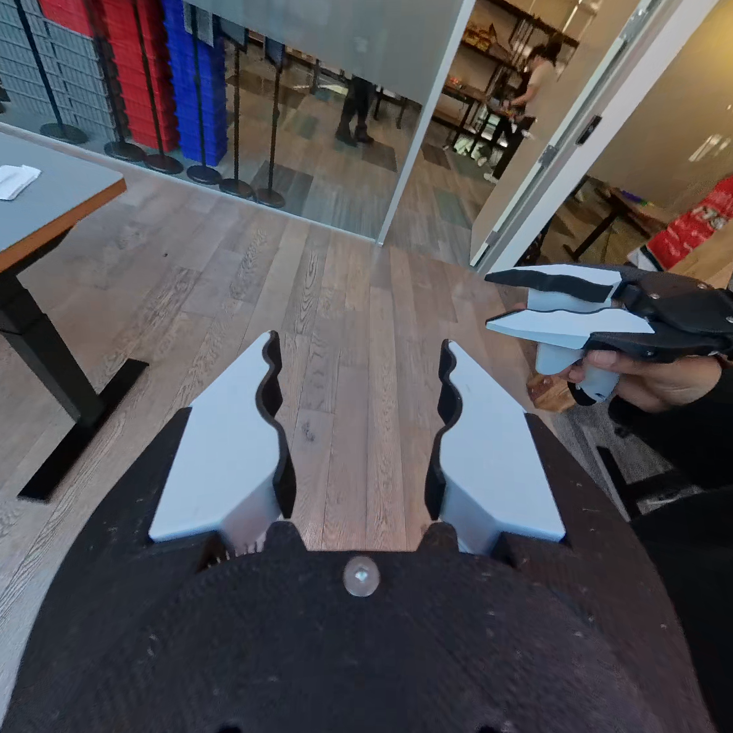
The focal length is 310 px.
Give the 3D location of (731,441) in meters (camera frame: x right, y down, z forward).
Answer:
(0.271, 0.056, 0.229)

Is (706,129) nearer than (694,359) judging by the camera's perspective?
No

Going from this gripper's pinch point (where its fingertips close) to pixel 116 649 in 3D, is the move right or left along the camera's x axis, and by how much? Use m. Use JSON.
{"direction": "left", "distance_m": 0.036}

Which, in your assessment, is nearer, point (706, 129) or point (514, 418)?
point (514, 418)

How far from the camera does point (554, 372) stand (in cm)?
25.2

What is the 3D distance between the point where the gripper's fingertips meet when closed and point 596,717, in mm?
132

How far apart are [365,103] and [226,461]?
337.9 centimetres

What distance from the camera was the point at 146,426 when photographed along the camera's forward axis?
1.171 m

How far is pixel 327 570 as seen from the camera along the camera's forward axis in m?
0.051

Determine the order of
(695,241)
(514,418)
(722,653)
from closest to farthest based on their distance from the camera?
(514,418)
(722,653)
(695,241)

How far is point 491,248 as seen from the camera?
105.13 inches

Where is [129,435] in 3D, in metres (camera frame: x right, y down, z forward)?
(-0.875, 0.254, 1.134)

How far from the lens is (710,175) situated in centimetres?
215.2

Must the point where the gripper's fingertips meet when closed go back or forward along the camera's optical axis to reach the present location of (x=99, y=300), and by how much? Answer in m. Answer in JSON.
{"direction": "forward", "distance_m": 1.286}

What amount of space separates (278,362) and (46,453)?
4.608 feet

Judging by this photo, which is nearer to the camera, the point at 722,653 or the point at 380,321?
the point at 722,653

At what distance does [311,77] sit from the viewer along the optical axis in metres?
2.527

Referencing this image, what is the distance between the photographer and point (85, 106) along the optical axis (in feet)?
7.086

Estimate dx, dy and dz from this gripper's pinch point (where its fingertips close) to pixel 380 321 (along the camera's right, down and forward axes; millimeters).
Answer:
(90, -277, 1827)

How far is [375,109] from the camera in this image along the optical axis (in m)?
2.690

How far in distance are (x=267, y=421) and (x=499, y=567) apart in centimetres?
6.4

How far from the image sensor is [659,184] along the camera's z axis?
224.9cm

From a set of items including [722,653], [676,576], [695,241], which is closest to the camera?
[722,653]

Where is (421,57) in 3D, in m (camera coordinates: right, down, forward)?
(0.313, -1.751, 1.744)

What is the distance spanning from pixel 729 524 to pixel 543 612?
284 mm

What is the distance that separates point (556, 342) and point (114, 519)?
248mm

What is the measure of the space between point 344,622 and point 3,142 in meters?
1.278
